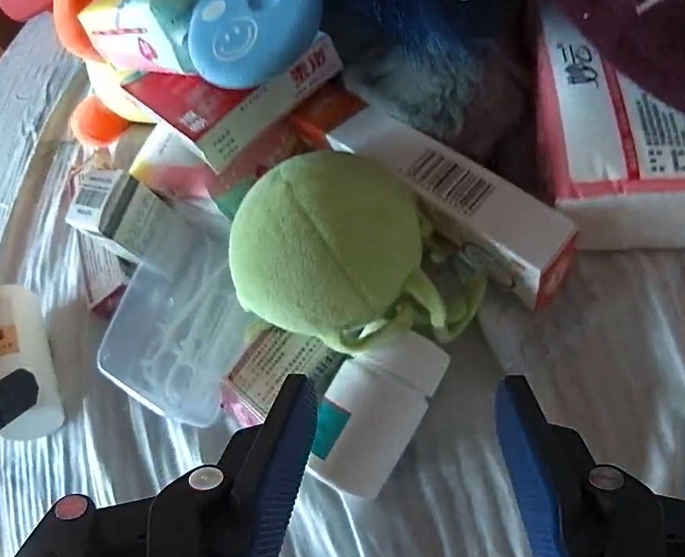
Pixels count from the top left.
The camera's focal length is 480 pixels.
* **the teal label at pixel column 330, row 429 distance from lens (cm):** 14.8
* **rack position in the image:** not found
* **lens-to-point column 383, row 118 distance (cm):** 18.1
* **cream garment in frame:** no
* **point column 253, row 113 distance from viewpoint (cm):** 17.0
